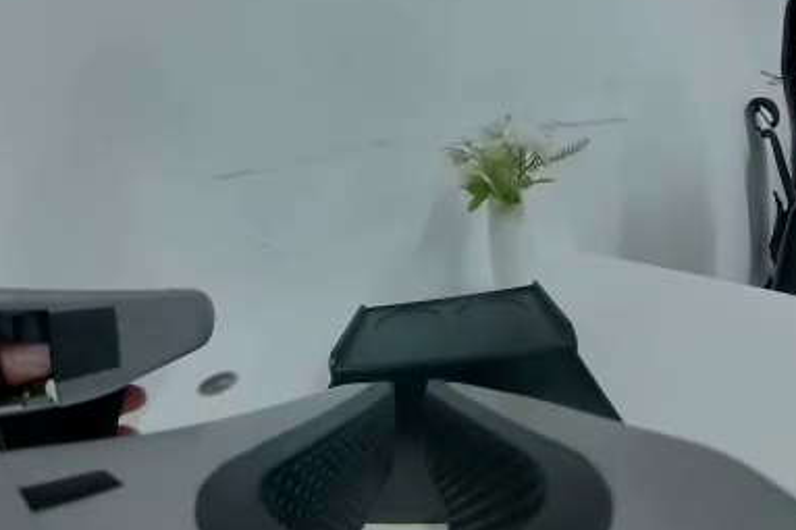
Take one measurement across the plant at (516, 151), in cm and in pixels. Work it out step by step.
Actual span ≈ 10.1 cm
Opposite edges: (501, 121), (535, 186)
Span in the image = sqrt((535 - 501)^2 + (186 - 121)^2) = 73 px
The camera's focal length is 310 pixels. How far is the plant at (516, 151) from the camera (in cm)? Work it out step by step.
Depth = focal length * actual span / span in the image = 310 * 10.1 / 73 = 42.9 cm
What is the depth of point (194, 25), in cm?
41.5
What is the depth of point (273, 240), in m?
0.494
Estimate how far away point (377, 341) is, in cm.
32.8
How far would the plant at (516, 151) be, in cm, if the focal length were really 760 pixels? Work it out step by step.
Depth = focal length * actual span / span in the image = 760 * 10.1 / 73 = 105.2 cm
